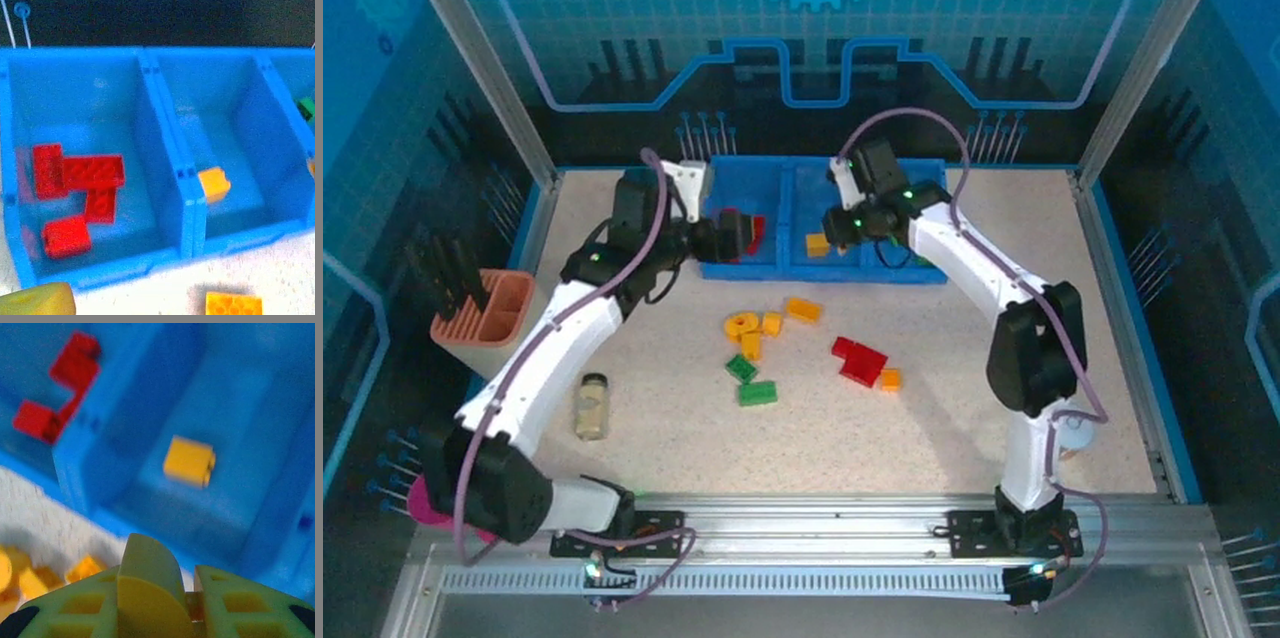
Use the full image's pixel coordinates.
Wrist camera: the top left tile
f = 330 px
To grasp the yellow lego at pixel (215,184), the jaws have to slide right.
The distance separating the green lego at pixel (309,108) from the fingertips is 43 cm.
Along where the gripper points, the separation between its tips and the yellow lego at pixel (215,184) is 29 cm.
